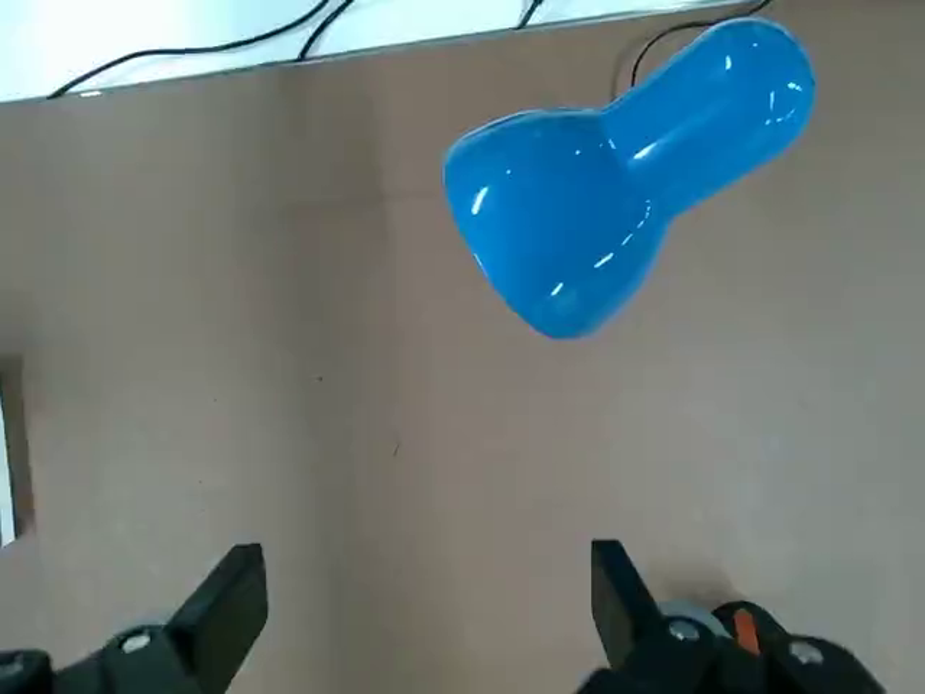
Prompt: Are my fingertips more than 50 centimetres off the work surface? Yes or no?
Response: no

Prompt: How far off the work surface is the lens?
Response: 54.0 centimetres

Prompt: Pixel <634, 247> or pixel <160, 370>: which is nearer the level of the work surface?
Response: pixel <160, 370>

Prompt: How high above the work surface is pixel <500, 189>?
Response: 31.2 centimetres

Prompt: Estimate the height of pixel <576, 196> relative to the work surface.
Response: 31.8 centimetres

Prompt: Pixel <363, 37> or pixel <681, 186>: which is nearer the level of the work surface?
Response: pixel <363, 37>

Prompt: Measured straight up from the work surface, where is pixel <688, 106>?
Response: 33.3 centimetres

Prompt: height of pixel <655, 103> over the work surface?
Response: 32.8 centimetres

